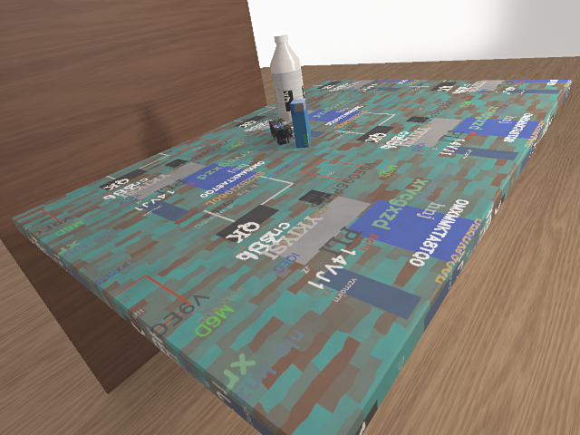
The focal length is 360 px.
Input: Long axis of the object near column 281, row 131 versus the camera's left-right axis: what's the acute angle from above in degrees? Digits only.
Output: 76
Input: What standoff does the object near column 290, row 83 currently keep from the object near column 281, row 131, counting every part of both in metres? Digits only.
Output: 0.076
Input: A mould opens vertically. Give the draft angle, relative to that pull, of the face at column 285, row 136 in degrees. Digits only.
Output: 0
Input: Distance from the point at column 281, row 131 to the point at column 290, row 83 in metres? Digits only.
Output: 0.163
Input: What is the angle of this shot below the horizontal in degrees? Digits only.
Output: 31
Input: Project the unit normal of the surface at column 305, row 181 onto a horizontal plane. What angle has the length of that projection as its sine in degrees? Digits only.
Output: 0
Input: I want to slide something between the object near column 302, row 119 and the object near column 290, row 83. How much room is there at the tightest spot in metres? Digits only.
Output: 0.154
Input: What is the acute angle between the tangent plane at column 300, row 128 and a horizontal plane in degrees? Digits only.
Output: 90
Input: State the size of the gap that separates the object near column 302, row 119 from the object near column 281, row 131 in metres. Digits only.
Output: 0.014
